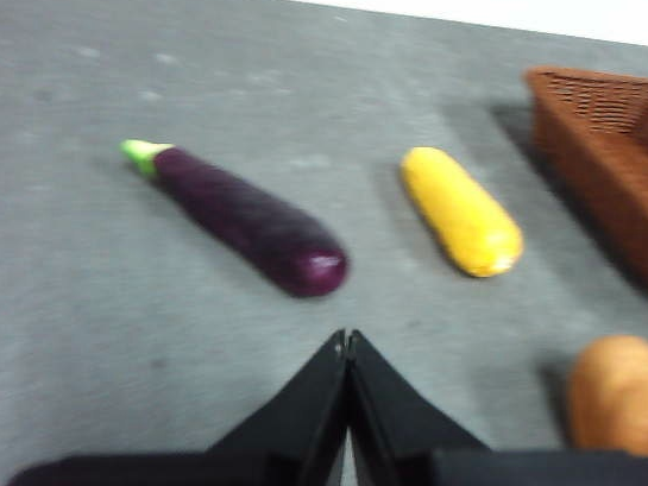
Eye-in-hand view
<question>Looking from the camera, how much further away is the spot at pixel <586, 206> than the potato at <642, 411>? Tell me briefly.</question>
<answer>Approximately 8.8 in.</answer>
